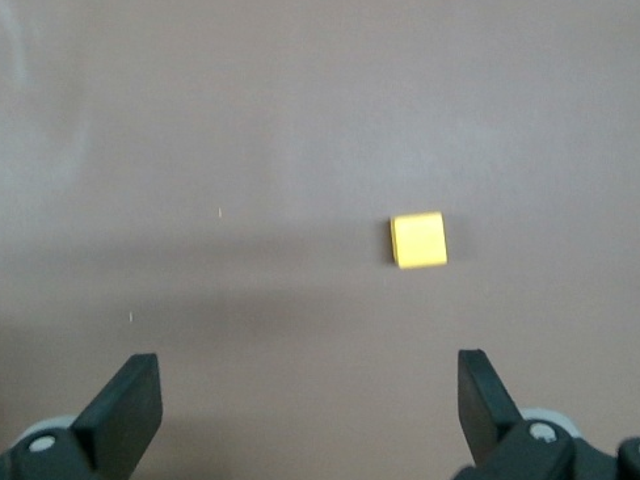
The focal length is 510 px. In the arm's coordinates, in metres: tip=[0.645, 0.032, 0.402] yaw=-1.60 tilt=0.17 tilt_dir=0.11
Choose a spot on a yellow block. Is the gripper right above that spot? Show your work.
Yellow block: at (419, 240)
Where the gripper would land: (339, 248)
Error right in the picture ≈ 0.084 m
Error up in the picture ≈ 0.011 m
Picture right, in the arm's axes = (cos(yaw), sin(yaw)) = (cos(-1.60), sin(-1.60)) = (-0.029, -1.000)
Picture up, in the arm's axes = (-sin(yaw), cos(yaw)) = (1.000, -0.029)
Move = error right * picture right + error up * picture up = 0.084 * (-0.029, -1.000) + 0.011 * (1.000, -0.029) = (0.009, -0.084) m
Target = tip + move = (0.645, 0.032) + (0.009, -0.084) = (0.654, -0.052) m
Distance to move = sqrt(0.009^2 + (-0.084)^2) = 0.084 m
Lined up (within 0.02 m)? 0.084 >= 0.02, so no
